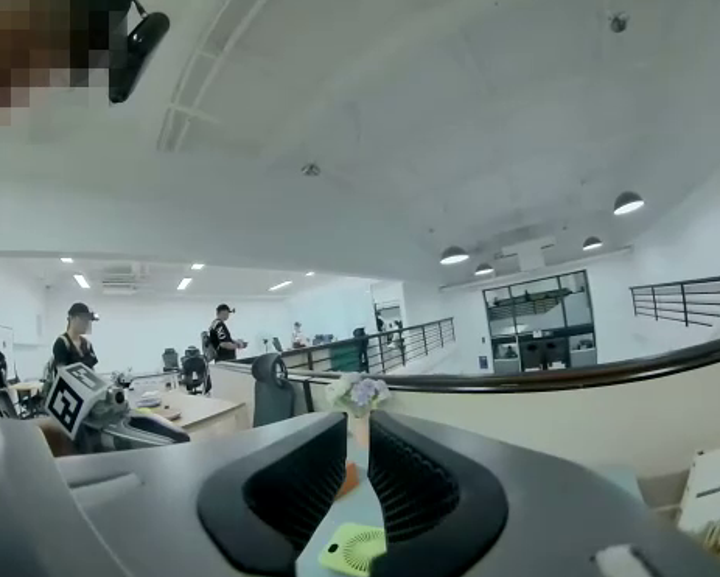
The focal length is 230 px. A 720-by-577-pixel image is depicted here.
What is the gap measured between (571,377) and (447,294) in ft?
21.96

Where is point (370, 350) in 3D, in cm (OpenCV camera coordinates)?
(21.4, 122.5, 448.4)

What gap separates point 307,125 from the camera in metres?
2.39

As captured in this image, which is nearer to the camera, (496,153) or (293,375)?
(293,375)

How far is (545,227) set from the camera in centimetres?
473.6

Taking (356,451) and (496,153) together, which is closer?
(356,451)

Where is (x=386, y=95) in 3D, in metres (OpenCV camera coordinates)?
(0.279, -2.078, 2.107)

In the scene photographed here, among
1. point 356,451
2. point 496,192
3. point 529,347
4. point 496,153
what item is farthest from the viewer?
point 529,347

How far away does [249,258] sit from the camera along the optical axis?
273.1 cm

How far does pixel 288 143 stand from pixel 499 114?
2660mm

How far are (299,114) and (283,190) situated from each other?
112.1 centimetres

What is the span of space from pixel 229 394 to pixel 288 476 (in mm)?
2244

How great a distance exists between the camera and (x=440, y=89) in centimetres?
200.8

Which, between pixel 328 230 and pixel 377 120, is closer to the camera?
pixel 377 120

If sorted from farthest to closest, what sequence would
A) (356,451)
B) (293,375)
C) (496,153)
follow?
(496,153)
(293,375)
(356,451)

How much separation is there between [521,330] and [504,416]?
21.889 ft

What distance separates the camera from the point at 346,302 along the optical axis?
5.71m

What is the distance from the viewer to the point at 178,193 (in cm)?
211.0

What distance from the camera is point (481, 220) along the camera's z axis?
4754 mm

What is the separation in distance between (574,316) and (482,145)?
5.10 metres

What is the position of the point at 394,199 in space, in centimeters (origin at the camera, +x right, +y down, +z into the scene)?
(61.9, -161.7, 409.0)

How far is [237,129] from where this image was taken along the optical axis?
7.303 feet

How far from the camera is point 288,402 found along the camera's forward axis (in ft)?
3.28
